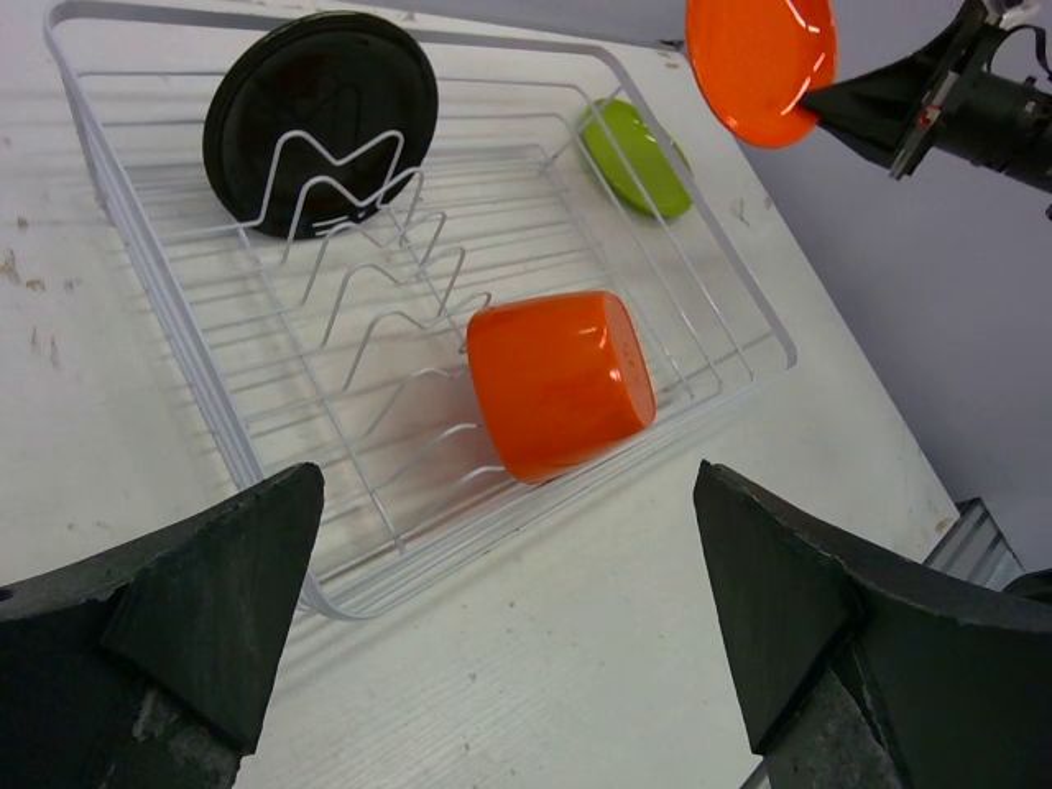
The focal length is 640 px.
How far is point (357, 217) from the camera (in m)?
0.44
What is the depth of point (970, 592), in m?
0.08
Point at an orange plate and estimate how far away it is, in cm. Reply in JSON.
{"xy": [758, 53], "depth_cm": 48.4}
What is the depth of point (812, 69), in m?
0.50
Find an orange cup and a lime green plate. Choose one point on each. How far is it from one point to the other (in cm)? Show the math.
Orange cup: at (564, 390), depth ≈ 34.1 cm
Lime green plate: at (645, 155), depth ≈ 69.6 cm
Gap across the image ≈ 28.1 cm
Depth gap = 69.6 − 34.1 = 35.5 cm
Straight-line distance = √(gap across the image² + depth gap²) = √(28.1² + 35.5²) = 45.3 cm
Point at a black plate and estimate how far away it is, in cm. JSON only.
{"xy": [341, 78], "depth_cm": 35.7}
